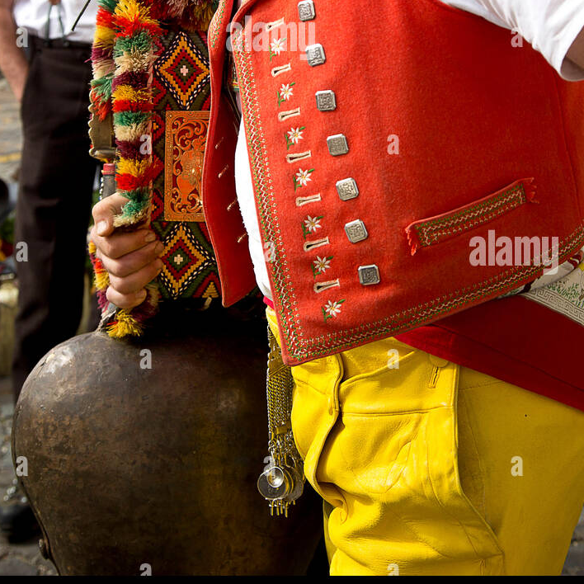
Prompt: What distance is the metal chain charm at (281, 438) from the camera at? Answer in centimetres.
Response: 182.9 cm from the camera.

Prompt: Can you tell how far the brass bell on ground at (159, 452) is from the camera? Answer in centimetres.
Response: Close to 182.3 cm.

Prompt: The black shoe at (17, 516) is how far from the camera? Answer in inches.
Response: About 112.0 in from the camera.

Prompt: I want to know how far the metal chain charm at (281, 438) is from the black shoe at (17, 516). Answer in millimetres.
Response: Around 1182 mm, point to point.

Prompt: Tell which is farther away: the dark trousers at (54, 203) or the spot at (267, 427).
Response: I'd go with the dark trousers at (54, 203).

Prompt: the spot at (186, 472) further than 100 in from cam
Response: No.

